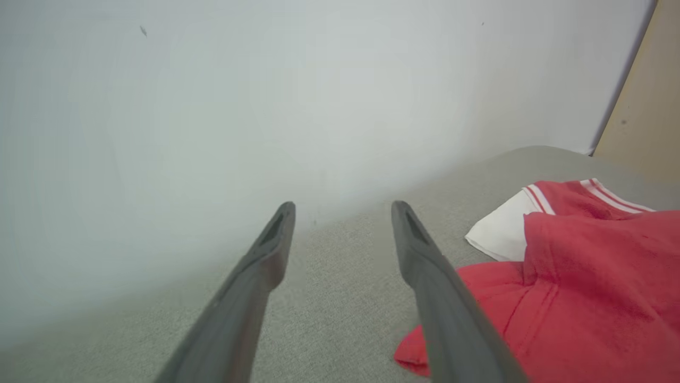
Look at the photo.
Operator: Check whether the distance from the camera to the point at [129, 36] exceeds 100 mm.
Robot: Yes.
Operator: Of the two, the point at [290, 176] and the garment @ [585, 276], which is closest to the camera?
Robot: The garment @ [585, 276].
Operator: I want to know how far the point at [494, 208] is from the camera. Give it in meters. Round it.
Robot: Around 0.35 m.
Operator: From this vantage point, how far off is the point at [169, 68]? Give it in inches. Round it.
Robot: Around 12 in.
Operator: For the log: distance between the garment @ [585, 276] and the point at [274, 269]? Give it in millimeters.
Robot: Around 232 mm.
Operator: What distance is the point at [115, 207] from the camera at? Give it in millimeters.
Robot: Around 327 mm.
